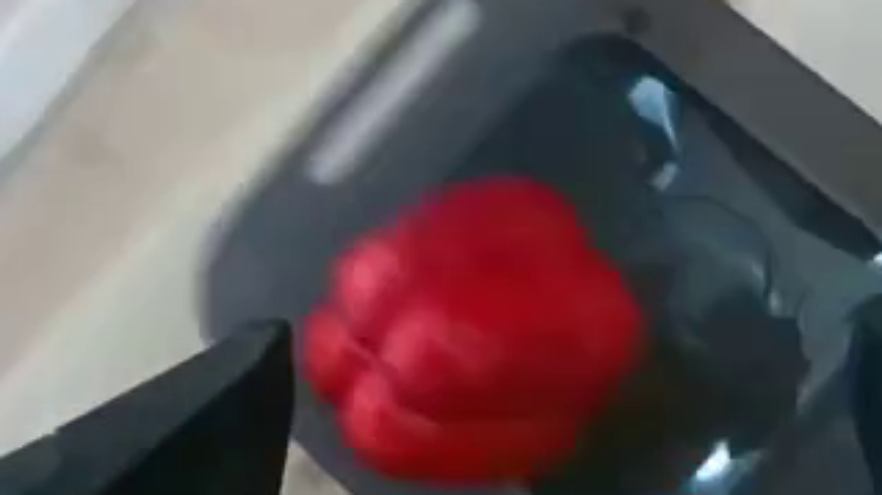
**Width across the red bell pepper, please.**
Probably around 7.2 centimeters.

